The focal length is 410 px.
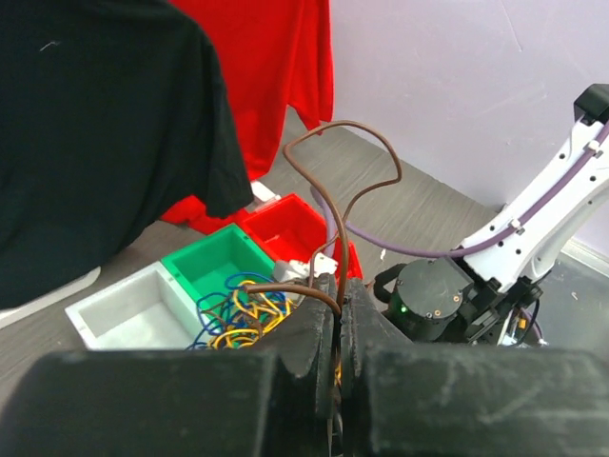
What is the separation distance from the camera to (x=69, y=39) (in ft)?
1.412

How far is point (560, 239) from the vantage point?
47.9 cm

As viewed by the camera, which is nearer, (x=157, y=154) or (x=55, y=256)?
(x=157, y=154)

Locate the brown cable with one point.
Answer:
[348,181]

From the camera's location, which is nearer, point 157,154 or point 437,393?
point 437,393

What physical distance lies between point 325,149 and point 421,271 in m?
0.618

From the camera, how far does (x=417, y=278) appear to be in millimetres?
333

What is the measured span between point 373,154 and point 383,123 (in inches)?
3.17

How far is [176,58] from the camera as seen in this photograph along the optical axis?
0.422 m

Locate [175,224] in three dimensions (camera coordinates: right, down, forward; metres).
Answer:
(-0.214, -0.007, 0.714)

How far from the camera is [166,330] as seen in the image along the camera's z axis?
0.582 meters

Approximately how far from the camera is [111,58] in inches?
17.12

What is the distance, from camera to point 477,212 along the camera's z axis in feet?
2.813

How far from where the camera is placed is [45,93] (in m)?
0.472

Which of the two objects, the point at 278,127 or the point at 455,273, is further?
the point at 278,127

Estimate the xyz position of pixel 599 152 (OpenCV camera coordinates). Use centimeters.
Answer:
(26.3, -6.8, 34.3)

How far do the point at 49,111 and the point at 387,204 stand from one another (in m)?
0.578

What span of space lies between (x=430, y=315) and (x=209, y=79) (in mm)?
324
